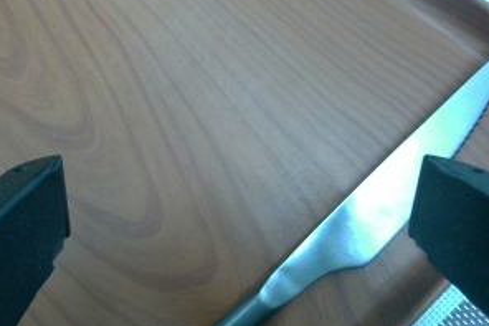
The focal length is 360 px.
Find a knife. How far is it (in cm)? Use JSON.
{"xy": [359, 227], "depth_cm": 12.7}
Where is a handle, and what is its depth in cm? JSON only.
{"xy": [251, 311], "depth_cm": 12.4}
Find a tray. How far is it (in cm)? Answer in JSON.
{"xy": [223, 76], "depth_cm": 14.8}
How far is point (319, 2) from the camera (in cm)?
15.0
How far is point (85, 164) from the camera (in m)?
0.15
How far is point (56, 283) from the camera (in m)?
0.14
